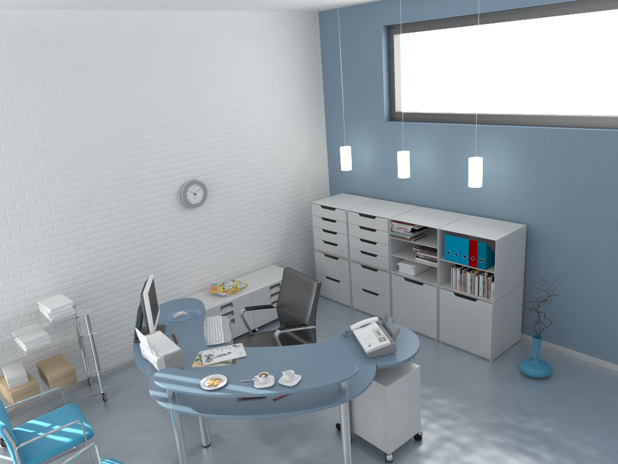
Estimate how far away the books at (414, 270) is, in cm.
541.3
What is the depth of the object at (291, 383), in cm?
312.3
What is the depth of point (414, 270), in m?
5.41
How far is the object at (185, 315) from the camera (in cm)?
440.3
